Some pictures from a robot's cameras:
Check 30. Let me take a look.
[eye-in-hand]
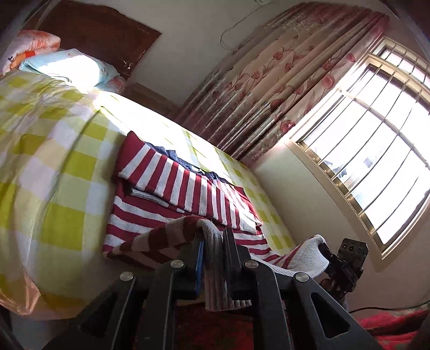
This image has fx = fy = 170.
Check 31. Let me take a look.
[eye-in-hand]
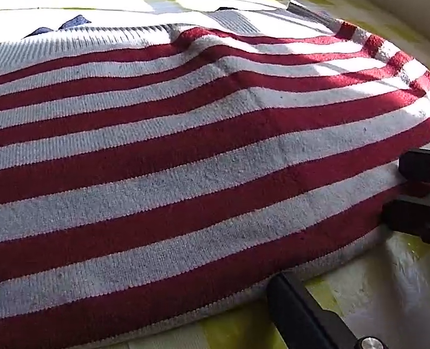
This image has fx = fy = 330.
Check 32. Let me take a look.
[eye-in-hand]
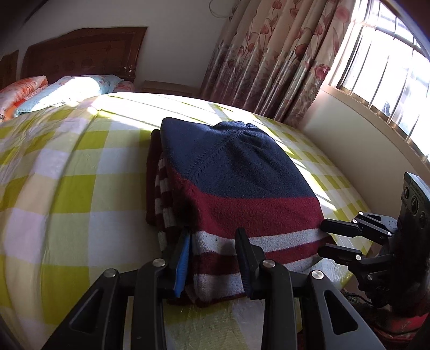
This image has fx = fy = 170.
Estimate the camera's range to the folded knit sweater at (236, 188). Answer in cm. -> 16.3 centimetres
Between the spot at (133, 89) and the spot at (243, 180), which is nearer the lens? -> The spot at (243, 180)
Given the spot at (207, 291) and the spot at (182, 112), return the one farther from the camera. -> The spot at (182, 112)
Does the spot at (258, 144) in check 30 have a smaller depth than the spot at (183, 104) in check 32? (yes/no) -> No
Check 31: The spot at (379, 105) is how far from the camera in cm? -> 20.9 centimetres
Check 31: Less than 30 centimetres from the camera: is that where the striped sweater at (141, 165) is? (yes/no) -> Yes
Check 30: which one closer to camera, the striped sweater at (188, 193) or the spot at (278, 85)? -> The striped sweater at (188, 193)
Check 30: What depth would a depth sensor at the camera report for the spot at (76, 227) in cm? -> 14.2 centimetres
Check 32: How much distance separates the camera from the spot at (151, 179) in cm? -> 17.1 centimetres
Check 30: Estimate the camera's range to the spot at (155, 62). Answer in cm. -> 123.9 centimetres
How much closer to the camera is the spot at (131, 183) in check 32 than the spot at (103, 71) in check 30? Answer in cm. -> 53.3 centimetres
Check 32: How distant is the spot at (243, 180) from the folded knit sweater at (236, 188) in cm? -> 1.8 centimetres
